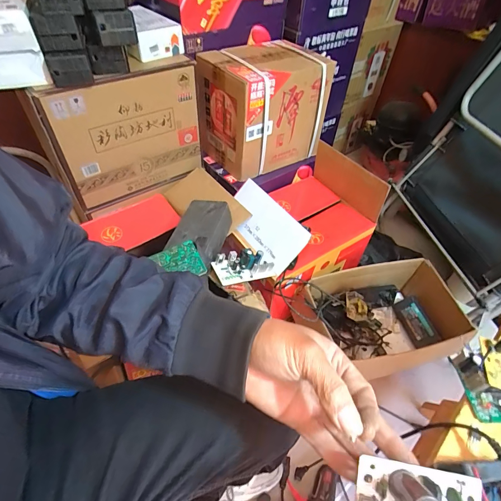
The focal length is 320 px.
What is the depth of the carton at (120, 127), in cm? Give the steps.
Opposite edges: (25, 113), (194, 65)
Physical size ≈ 46.4 cm
Size in the image = sqrt((194 - 25)^2 + (113 - 65)^2) = 176 px
Depth = focal length * physical size / size in the image = 320 * 46.4 / 176 = 84.4 cm
